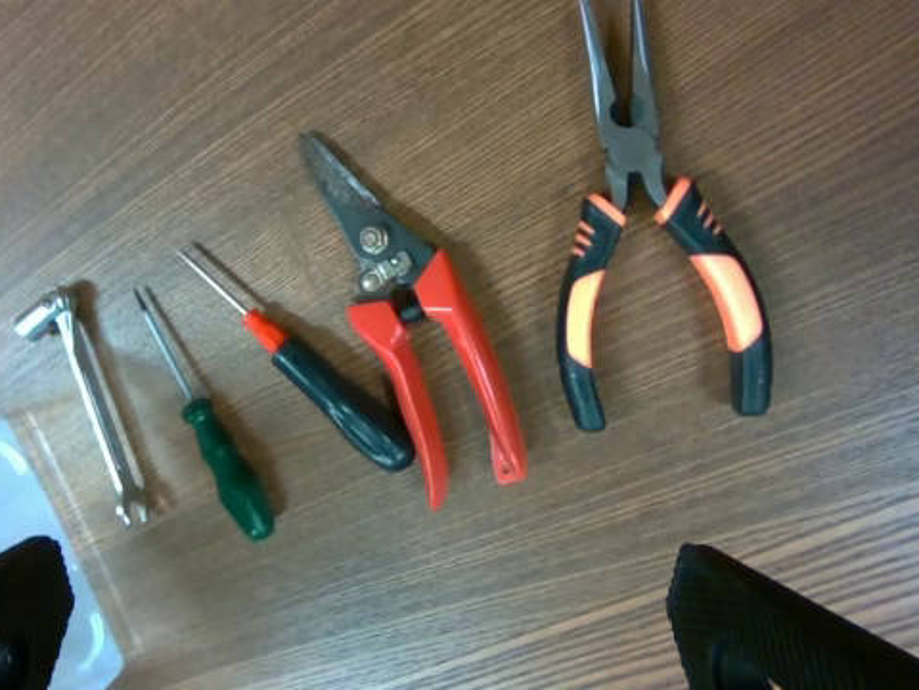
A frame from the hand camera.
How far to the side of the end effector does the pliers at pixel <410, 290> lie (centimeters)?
Close to 1.6 cm right.
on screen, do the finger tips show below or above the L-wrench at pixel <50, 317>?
The finger tips appear below the L-wrench at pixel <50, 317> in the image.
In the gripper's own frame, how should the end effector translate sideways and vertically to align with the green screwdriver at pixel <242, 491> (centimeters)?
Move 6.1 cm left and 11.3 cm down.
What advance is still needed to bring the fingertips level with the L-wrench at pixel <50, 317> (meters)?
Roughly 0.225 m ahead of the tips.
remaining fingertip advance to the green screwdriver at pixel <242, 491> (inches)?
Still 6.4 in.
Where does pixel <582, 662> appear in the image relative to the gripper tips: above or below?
Pixel <582, 662> appears below the gripper tips in the image.
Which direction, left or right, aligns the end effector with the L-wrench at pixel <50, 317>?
Left, judging by the image.
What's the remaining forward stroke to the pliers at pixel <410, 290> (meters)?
Roughly 0.175 m ahead of the tips.
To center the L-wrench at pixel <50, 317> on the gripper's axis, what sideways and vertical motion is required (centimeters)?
It's 16.7 cm left and 5.0 cm down.
